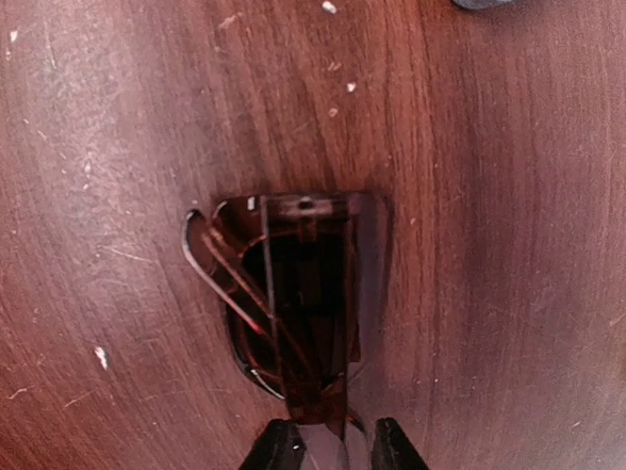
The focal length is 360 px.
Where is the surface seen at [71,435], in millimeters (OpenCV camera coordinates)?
(-103, 83, 113)

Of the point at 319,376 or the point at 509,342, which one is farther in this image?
the point at 509,342

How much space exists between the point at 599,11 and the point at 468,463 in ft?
0.66

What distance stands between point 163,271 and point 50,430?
104 millimetres

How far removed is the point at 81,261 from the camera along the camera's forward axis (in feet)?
0.30

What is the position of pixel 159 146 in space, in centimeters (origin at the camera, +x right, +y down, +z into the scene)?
(-3.9, -2.2, 8.5)

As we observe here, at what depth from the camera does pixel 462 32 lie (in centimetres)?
8.2

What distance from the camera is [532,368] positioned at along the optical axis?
124 mm

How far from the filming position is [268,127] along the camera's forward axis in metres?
0.09

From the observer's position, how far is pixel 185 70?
79 millimetres

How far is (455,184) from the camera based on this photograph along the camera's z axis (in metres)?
0.10

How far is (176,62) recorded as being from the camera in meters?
0.08

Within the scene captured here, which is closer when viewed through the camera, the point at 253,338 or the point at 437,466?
the point at 253,338

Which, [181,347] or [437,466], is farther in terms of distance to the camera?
[437,466]

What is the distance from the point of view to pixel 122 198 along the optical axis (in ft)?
0.29

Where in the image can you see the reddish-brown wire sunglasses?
(285, 308)

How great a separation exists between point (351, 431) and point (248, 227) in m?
0.09

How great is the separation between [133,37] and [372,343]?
111 mm
